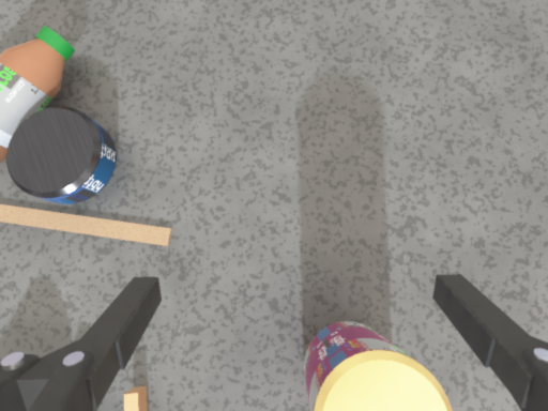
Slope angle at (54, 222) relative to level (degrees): 0
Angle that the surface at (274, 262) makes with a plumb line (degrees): 90
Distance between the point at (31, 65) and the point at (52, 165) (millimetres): 93
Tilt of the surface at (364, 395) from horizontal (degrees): 0
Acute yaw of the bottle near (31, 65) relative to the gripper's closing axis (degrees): 57
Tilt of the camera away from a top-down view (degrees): 11
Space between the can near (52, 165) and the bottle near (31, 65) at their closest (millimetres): 6
